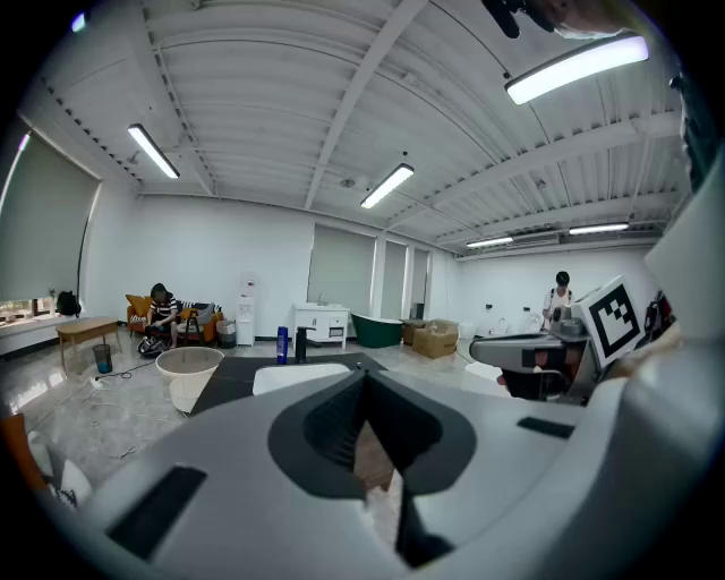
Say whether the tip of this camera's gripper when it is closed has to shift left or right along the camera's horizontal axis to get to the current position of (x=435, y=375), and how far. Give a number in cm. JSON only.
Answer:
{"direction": "right", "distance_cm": 104.2}

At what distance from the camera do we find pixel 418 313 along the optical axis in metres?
4.719

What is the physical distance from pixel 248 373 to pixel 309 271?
9.588 feet

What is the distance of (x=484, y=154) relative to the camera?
4.736ft

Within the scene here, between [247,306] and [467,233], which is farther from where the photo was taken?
[467,233]

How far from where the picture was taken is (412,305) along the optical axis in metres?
4.600

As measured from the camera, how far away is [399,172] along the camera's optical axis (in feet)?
5.534

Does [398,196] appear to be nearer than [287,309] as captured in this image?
Yes

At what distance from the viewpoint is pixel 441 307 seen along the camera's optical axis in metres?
4.970

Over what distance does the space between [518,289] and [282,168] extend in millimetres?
5780

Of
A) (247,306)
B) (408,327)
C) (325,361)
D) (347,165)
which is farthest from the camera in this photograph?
(408,327)

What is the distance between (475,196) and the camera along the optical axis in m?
2.318

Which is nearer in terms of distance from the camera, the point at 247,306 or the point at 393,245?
the point at 247,306

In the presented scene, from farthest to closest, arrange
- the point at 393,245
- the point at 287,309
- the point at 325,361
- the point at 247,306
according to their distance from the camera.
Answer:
the point at 393,245
the point at 287,309
the point at 247,306
the point at 325,361

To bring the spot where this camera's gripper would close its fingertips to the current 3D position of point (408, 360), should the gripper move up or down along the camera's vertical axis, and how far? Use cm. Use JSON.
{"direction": "down", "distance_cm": 118.7}

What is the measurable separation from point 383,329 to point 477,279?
360.4 cm

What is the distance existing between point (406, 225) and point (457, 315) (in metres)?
3.455

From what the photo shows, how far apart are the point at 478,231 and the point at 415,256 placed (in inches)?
69.26

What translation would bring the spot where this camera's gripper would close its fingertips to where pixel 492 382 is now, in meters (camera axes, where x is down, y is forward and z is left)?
(0.653, 0.911, -0.962)

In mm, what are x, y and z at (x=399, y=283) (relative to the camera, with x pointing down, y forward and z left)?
(-144, 4375, -917)

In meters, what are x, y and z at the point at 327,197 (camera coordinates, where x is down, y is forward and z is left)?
(-1.719, 2.940, 0.674)

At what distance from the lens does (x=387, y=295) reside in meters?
4.217

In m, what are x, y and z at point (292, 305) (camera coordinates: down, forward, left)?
(0.313, 3.184, 1.389)

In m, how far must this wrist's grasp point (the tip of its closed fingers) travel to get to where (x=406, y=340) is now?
3.809

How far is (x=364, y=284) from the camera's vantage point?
3.950 m

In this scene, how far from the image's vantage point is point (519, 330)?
11.468 feet

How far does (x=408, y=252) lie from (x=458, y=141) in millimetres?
3153
